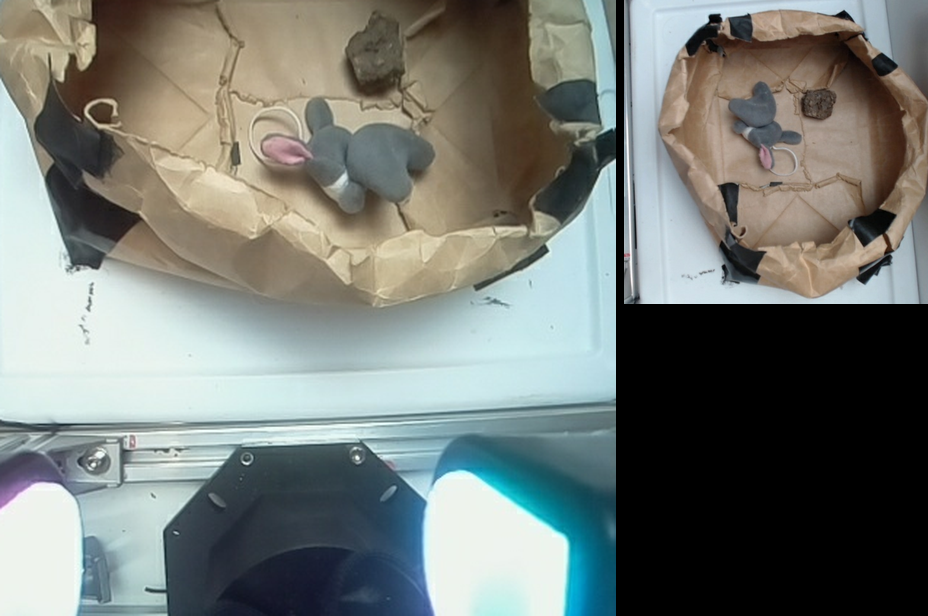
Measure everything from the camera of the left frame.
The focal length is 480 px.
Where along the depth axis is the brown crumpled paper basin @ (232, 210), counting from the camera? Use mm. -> Maybe 172 millimetres.
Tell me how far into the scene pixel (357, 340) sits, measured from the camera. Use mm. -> Roughly 302 millimetres.
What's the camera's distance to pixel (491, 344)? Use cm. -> About 31.3 centimetres.
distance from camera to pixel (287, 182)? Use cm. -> 28.0 centimetres, roughly.
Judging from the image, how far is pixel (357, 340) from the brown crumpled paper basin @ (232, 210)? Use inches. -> Somewhere around 6.0 inches.
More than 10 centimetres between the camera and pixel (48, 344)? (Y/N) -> Y
